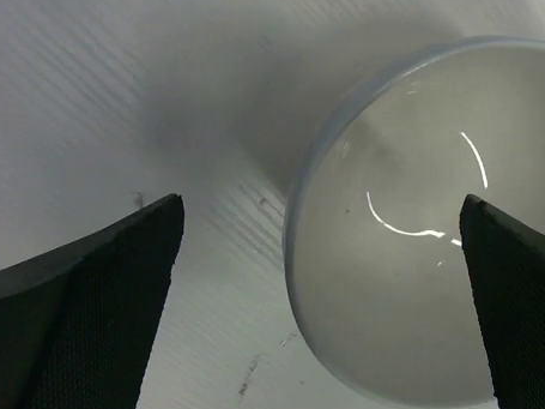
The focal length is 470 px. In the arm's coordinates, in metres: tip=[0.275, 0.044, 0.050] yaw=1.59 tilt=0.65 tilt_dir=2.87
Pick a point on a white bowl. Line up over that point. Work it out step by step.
White bowl: pixel (404, 127)
Where the gripper would land: (299, 194)
Offset right in the image ≈ 0.042 m
Offset up in the image ≈ 0.026 m
Image right, in the arm's axes = (cos(yaw), sin(yaw)) = (cos(1.59), sin(1.59)) = (-0.019, 1.000)
Image up, in the arm's axes = (-sin(yaw), cos(yaw)) = (-1.000, -0.019)
Move = offset right × image right + offset up × image up = 0.042 × (-0.019, 1.000) + 0.026 × (-1.000, -0.019) = (-0.027, 0.042) m
Target = tip + move = (0.275, 0.044) + (-0.027, 0.042) = (0.248, 0.086) m
Length of the move = √((-0.027)² + 0.042²) = 0.050 m
Lined up before the move (within 0.02 m)? 0.050 ≥ 0.02, so no
